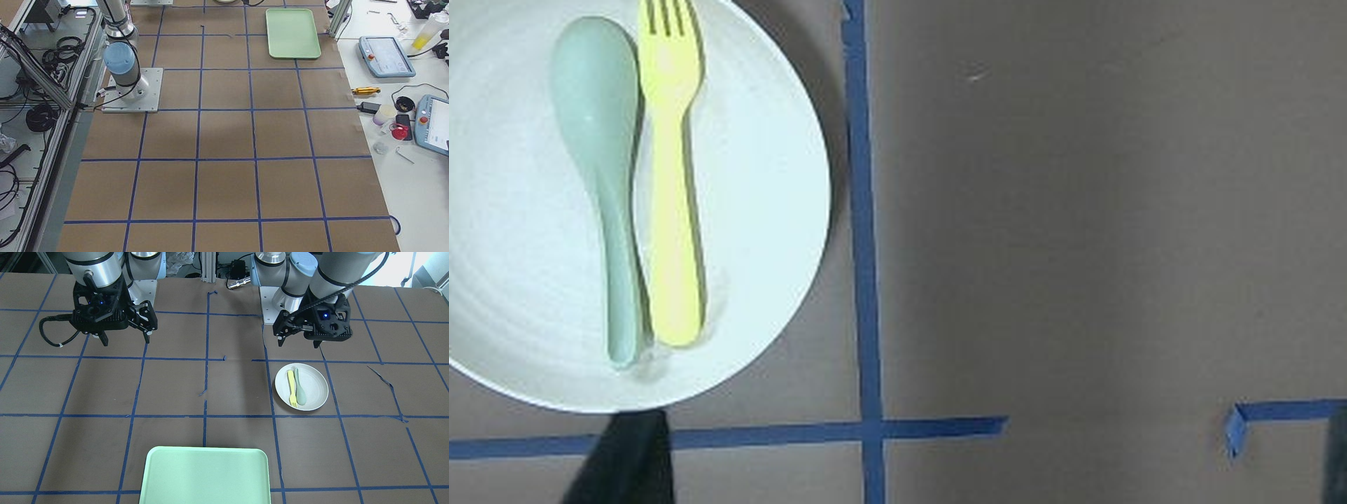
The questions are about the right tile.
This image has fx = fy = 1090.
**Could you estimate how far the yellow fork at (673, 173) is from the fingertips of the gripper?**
0.323 m

